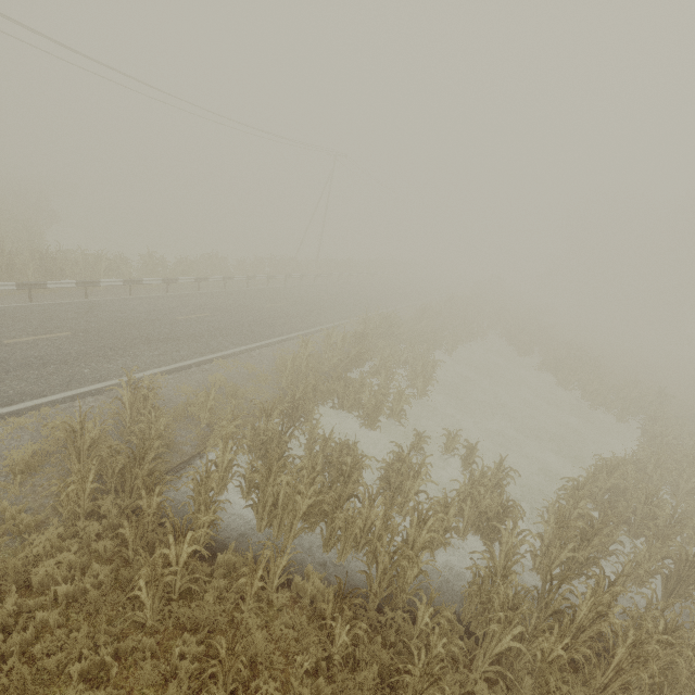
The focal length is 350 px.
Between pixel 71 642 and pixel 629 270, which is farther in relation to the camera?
pixel 629 270

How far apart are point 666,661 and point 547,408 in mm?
14423

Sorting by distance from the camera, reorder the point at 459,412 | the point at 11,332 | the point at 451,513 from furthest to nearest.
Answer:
the point at 459,412
the point at 11,332
the point at 451,513

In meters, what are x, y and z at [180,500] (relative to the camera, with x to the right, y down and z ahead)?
(-3.70, 3.39, 7.71)

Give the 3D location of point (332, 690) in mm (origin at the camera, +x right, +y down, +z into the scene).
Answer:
(-205, 4799, 4867)

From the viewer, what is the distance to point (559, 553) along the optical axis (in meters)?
7.62

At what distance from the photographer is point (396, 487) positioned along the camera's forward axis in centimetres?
848

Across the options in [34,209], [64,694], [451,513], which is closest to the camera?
[64,694]

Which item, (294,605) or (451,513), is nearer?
(294,605)

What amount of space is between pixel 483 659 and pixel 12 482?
30.3 feet

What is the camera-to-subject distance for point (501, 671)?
584cm

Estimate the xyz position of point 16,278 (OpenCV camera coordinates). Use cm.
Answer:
(-1436, -300, 1509)

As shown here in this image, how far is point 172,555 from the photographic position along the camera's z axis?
5426 mm

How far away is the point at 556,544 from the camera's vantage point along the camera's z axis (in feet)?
25.8

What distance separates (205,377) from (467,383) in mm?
13864

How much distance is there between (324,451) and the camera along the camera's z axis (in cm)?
941

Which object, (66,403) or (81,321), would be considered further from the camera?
(81,321)

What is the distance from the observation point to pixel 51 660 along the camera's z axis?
455 cm

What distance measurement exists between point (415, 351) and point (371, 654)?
1354cm

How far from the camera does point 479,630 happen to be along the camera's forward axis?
6.42m
